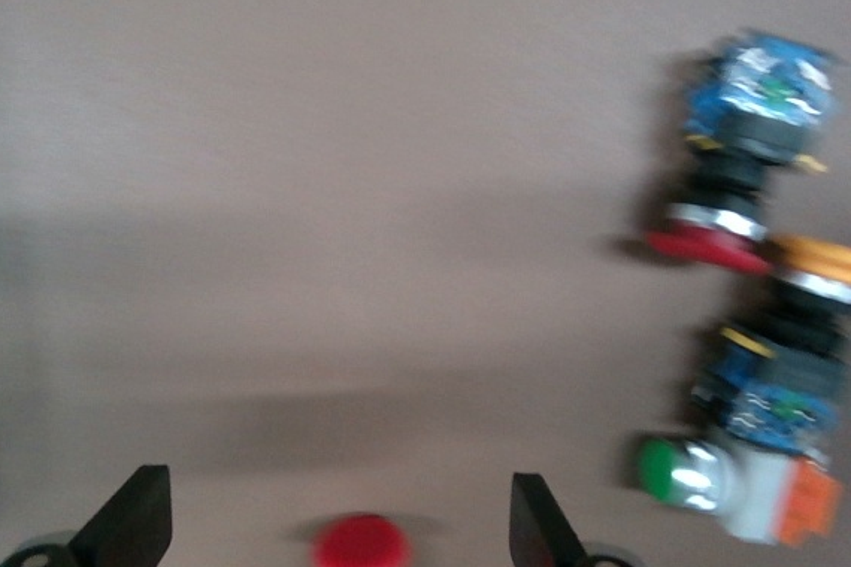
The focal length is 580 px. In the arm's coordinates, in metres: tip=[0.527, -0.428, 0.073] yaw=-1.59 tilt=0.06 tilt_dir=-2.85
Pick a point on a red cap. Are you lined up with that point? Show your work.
Red cap: pixel (362, 558)
Going straight down, the gripper lands at: (349, 410)
Offset right in the picture ≈ 0.004 m
Offset up in the picture ≈ -0.051 m
Picture right, in the arm's axes = (cos(yaw), sin(yaw)) = (cos(-1.59), sin(-1.59)) = (-0.019, -1.000)
Picture up, in the arm's axes = (-sin(yaw), cos(yaw)) = (1.000, -0.019)
Move = offset right × picture right + offset up × picture up = 0.004 × (-0.019, -1.000) + (-0.051) × (1.000, -0.019) = (-0.051, -0.003) m
Target = tip + move = (0.527, -0.428) + (-0.051, -0.003) = (0.476, -0.431) m
Length of the move = √((-0.051)² + (-0.003)²) = 0.051 m
Lined up (within 0.02 m)? 0.051 ≥ 0.02, so no
